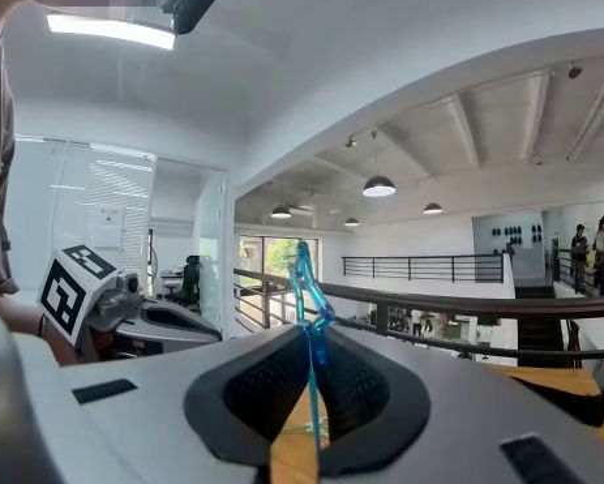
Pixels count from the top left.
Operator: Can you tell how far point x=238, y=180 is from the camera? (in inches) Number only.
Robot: 98.4
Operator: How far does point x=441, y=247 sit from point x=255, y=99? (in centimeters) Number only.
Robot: 593.6
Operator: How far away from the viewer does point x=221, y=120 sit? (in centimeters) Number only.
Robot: 233.7
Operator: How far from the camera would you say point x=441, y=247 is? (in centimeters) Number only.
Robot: 506.7
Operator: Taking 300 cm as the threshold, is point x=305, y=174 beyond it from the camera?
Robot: yes
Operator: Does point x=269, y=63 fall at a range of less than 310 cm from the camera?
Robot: yes
